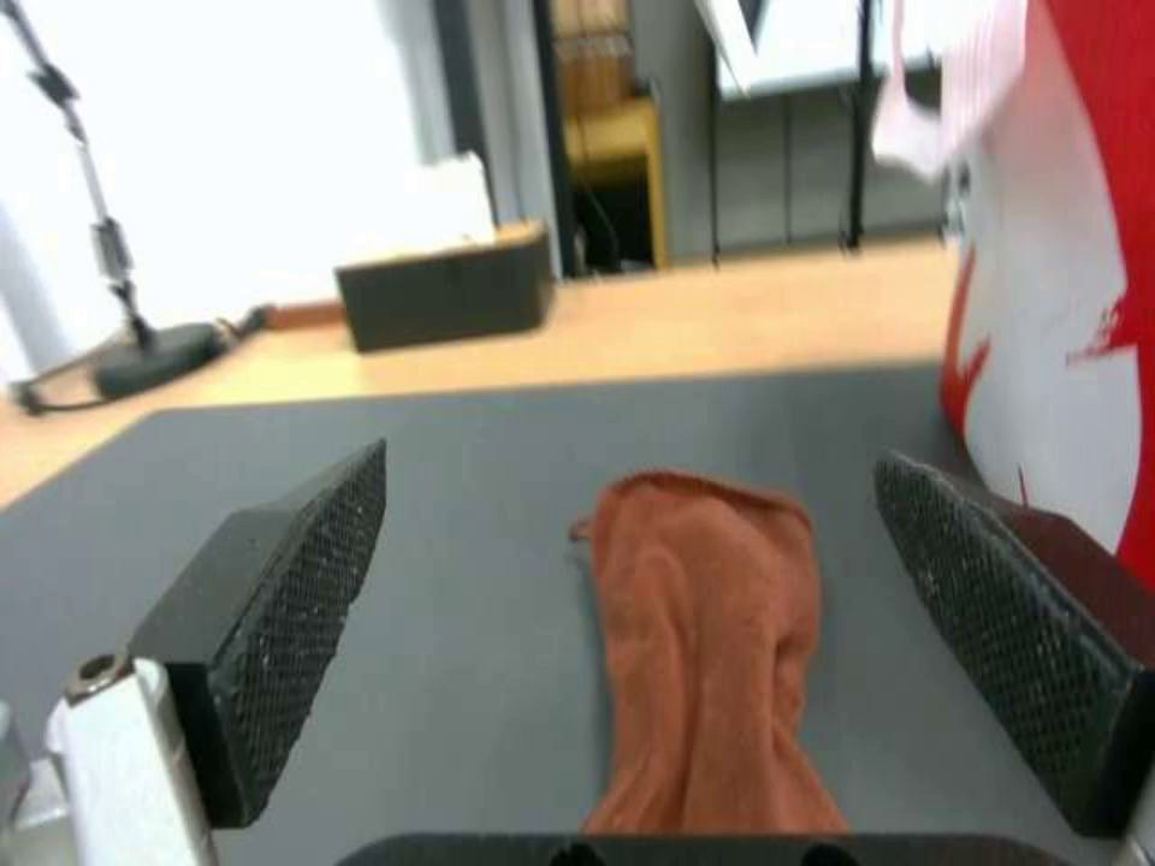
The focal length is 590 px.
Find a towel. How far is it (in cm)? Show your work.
Position in the image: (710, 626)
Edges: (605, 658), (815, 648)
Span in pixels = sqrt((815 - 605)^2 + (658 - 648)^2) = 210 px
Physical span ≈ 8.9 cm
Depth = focal length * physical span / span in pixels = 590 * 8.9 / 210 = 25.0 cm
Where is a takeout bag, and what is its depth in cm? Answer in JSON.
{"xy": [1059, 301], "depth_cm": 21.5}
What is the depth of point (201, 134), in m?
0.855
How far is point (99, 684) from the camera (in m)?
0.066
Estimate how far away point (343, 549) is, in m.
0.102
